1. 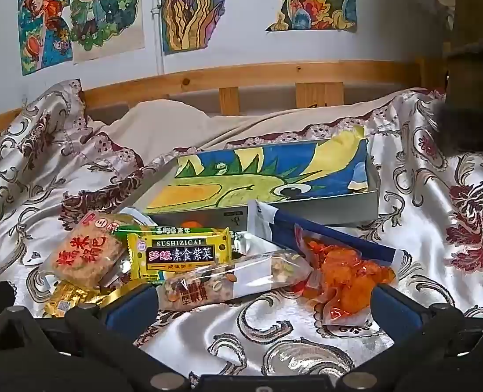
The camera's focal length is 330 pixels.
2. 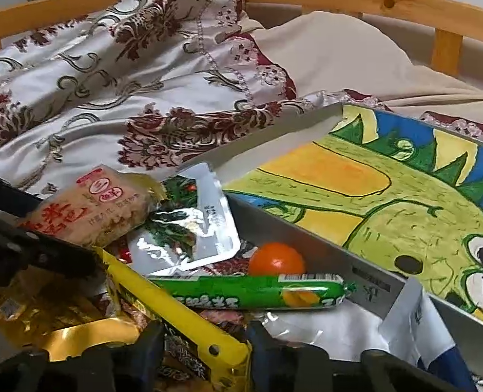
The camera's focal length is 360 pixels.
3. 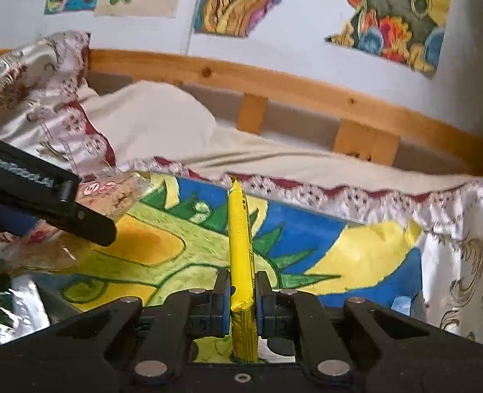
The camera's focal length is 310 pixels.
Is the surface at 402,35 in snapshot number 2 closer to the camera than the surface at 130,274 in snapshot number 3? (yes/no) No.
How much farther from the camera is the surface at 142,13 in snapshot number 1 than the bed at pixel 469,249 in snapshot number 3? 20.0 in.
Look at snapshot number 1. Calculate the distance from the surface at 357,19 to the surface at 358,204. 24.8 in.
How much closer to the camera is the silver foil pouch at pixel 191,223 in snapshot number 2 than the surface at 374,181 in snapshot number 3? 8.4 in.
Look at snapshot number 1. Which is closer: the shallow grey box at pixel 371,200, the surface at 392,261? The surface at 392,261.
